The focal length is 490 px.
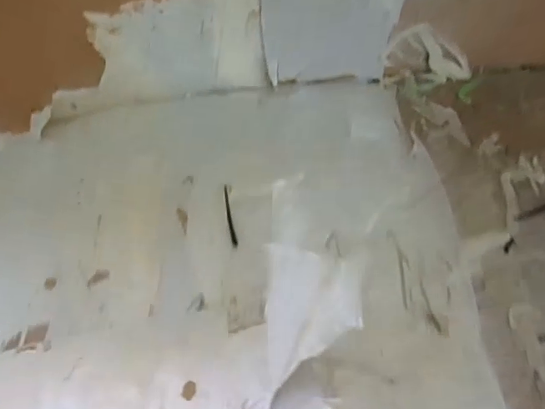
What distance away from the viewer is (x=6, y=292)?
536 mm

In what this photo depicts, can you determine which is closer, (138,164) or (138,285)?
(138,285)

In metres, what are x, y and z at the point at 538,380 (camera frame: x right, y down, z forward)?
(0.260, 0.174, 0.505)

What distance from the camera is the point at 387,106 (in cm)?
67.7

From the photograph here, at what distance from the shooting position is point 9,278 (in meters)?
0.548

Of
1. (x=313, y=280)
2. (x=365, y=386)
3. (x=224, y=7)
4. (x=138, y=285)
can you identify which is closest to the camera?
(x=313, y=280)

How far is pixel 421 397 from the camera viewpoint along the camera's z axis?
0.486 metres

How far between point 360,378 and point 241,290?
15.0cm

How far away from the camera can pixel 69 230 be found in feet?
1.912

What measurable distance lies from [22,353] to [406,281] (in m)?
0.414

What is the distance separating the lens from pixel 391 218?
22.66 inches

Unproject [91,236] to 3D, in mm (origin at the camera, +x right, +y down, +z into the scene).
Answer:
(-221, 39, 575)

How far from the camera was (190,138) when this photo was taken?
2.167ft

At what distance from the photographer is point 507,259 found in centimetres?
56.2

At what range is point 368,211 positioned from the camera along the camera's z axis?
22.76 inches

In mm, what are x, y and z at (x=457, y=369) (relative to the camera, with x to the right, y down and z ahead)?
(181, 164, 501)

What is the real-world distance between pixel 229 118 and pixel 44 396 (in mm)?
418

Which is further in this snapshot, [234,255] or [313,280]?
[234,255]

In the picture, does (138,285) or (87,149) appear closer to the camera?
(138,285)

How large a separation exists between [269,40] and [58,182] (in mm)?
334

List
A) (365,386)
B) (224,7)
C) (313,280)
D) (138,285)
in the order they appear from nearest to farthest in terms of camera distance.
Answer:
(313,280) < (365,386) < (138,285) < (224,7)

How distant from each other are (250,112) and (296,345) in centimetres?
36.5

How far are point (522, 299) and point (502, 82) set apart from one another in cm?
30.3
